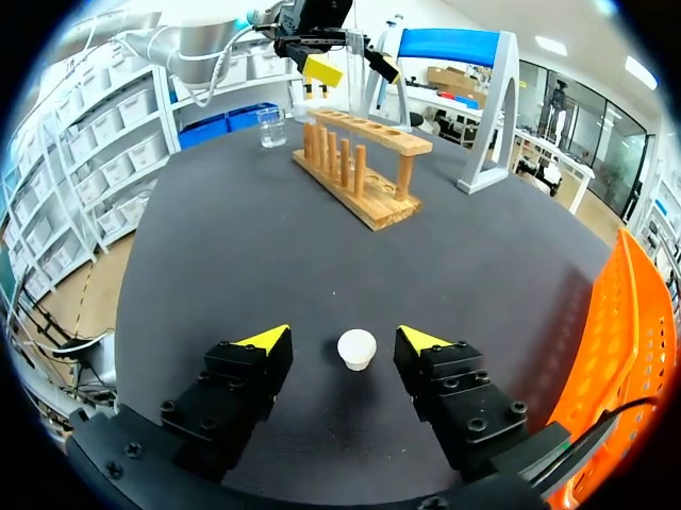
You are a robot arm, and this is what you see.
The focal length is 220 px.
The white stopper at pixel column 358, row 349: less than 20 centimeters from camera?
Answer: Yes.
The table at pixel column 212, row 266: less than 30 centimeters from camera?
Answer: Yes.
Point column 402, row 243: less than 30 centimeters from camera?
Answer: Yes.
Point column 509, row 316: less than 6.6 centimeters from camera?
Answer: No.
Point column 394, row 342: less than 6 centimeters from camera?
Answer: No.
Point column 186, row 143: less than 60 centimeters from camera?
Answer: No.
